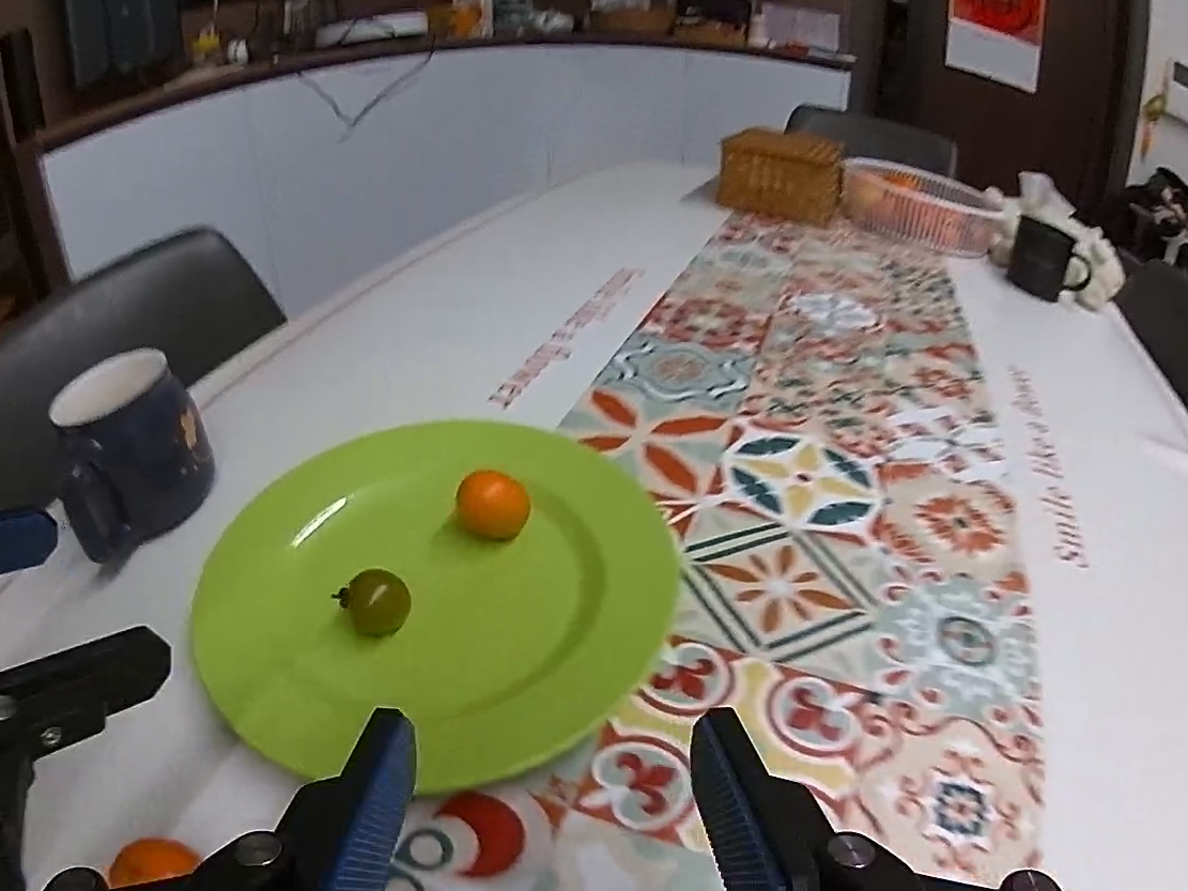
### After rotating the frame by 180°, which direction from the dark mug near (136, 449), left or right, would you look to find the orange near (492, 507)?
left

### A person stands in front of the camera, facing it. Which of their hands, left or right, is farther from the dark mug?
left

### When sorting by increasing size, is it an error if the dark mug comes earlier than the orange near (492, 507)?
yes

